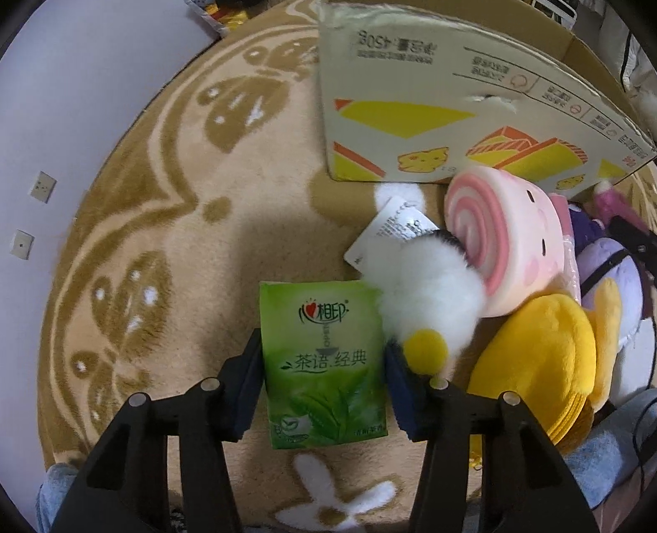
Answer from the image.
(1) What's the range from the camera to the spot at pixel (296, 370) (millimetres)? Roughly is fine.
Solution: about 95 millimetres
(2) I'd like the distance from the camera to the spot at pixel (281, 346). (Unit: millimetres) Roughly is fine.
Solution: about 96 millimetres
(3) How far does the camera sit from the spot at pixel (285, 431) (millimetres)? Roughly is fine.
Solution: about 90 millimetres
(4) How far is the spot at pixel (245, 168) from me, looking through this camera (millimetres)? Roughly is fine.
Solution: about 163 millimetres
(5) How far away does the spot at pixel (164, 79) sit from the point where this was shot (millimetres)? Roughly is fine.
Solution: about 683 millimetres
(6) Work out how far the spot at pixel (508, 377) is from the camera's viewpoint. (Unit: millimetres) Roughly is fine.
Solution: about 86 millimetres
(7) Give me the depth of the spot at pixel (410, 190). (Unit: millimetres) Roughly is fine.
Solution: about 152 millimetres
